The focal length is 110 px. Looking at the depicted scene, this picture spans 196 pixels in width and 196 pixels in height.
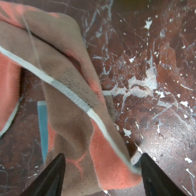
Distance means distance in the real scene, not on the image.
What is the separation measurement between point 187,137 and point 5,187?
0.284 m

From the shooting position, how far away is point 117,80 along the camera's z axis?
0.508 feet

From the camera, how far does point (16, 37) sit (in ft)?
0.426

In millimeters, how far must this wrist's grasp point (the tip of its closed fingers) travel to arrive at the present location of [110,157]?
32

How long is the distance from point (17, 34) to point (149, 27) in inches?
6.56

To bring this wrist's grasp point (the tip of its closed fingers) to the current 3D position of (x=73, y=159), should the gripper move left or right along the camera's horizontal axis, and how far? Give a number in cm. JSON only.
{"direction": "left", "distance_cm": 3.7}

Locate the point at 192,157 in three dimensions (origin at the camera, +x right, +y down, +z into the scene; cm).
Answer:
(12.1, 7.1, 13.5)

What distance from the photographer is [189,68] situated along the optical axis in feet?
0.451

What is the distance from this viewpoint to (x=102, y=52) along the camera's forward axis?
0.160m

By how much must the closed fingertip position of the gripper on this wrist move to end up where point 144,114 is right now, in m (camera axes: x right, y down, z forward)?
(0.060, -0.030, 0.053)

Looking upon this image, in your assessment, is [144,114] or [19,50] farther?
[144,114]

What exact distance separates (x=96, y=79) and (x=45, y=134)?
11.5 cm

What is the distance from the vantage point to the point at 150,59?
0.147 m

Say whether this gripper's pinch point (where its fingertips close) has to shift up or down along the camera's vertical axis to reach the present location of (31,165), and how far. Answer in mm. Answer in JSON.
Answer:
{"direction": "down", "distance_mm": 49}

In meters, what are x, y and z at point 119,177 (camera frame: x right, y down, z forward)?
(0.024, 0.082, 0.120)

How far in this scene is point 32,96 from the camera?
0.598 ft

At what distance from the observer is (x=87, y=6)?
0.542 feet

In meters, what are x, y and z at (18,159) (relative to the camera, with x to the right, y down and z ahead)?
(-0.127, 0.092, 0.184)

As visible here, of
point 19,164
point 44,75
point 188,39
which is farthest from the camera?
point 19,164

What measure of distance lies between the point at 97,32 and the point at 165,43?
3.79 inches

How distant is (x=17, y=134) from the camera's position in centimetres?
18.6

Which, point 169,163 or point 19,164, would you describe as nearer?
point 169,163

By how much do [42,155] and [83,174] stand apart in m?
0.077

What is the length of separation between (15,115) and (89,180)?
0.152m

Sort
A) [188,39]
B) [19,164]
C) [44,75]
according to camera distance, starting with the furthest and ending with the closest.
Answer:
[19,164], [188,39], [44,75]

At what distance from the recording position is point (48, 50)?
12.5cm

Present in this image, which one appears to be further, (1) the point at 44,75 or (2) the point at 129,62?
(2) the point at 129,62
